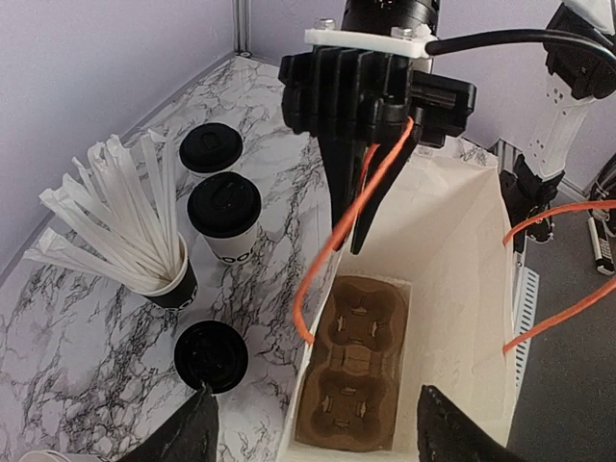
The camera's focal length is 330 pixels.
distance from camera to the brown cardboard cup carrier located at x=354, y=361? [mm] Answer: Its depth is about 367 millimeters.
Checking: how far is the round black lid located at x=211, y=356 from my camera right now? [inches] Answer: Its depth is about 14.5 inches.
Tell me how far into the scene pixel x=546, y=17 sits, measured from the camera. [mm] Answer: The camera is 415 millimeters from pixel x=546, y=17.
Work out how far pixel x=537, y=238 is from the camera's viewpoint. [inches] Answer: About 21.0 inches.
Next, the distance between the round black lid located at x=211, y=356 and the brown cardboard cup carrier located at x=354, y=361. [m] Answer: Straight line: 0.175 meters.
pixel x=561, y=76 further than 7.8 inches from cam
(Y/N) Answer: Y.
